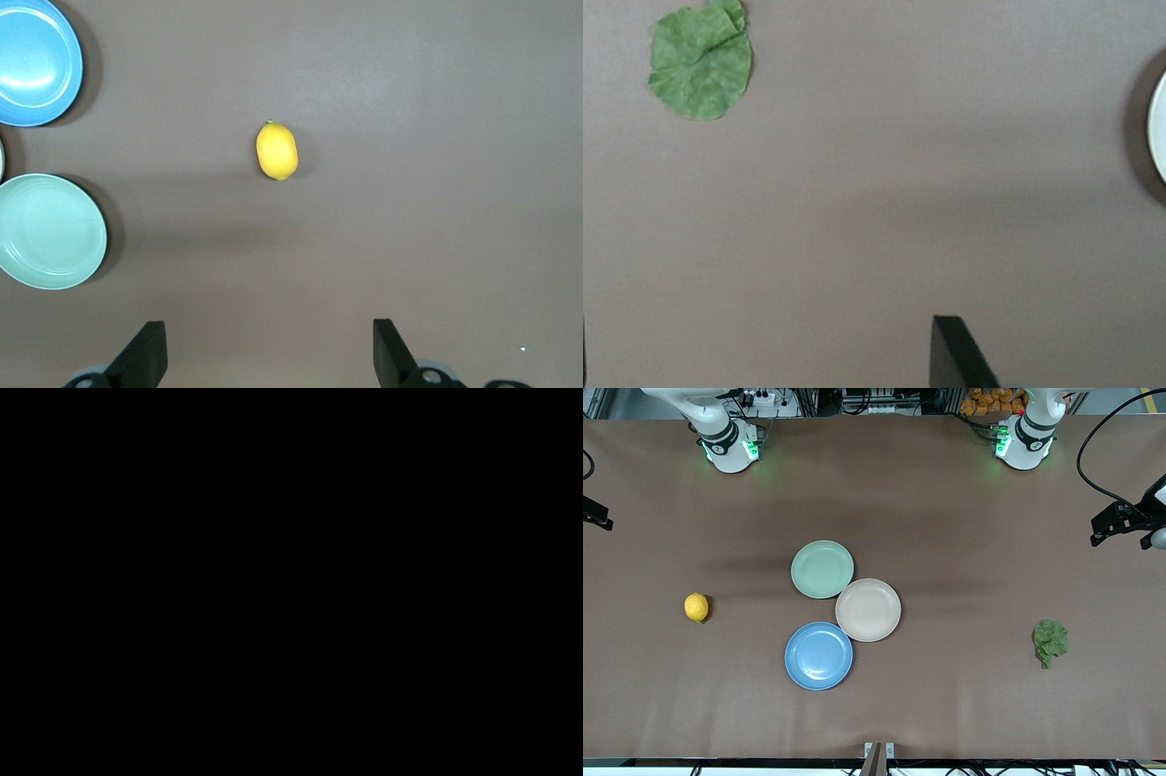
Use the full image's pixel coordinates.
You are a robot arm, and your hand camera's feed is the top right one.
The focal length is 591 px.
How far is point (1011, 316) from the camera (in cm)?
62.6
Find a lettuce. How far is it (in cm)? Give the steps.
Location: (702, 58)
Edges: (650, 45), (750, 45)
Size in the image = 750 - 650 = 100 px
Real size: about 10.1 cm
Distance from the camera = focal length * real size / size in the image = 591 * 10.1 / 100 = 59.7 cm
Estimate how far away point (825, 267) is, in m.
0.619
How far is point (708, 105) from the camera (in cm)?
60.1
